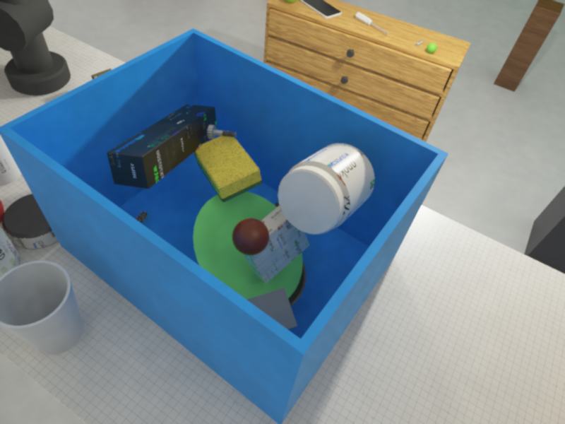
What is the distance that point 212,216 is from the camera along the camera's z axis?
554 millimetres

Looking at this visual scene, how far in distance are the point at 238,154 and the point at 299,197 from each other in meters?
0.14

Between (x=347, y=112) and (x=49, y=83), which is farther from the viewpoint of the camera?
(x=49, y=83)

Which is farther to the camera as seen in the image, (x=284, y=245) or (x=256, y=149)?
(x=256, y=149)

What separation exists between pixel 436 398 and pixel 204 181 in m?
0.47

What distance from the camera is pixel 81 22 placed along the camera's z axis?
236.1 centimetres

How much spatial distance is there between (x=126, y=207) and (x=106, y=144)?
0.12 meters

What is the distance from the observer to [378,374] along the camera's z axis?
0.55 meters

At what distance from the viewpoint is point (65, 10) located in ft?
7.95

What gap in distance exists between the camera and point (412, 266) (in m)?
0.66

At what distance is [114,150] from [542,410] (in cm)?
60.7

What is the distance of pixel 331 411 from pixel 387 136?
1.110 ft

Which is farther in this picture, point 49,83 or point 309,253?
point 49,83

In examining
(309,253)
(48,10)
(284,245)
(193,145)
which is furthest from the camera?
(48,10)

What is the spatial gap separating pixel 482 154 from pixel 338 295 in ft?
5.98

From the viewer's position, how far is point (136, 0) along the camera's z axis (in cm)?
257.0

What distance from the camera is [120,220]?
398mm

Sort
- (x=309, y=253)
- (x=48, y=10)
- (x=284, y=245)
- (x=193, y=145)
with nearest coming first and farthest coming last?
(x=284, y=245), (x=193, y=145), (x=309, y=253), (x=48, y=10)

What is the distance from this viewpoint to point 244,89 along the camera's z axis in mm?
625

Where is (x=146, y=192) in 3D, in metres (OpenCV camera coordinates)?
(-0.223, -0.032, 0.703)

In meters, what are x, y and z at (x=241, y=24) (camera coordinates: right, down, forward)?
(-0.236, -1.091, 2.496)

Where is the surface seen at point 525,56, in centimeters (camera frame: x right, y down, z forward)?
(121.7, -77.7, 215.2)

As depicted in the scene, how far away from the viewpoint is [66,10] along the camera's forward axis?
242.7 centimetres
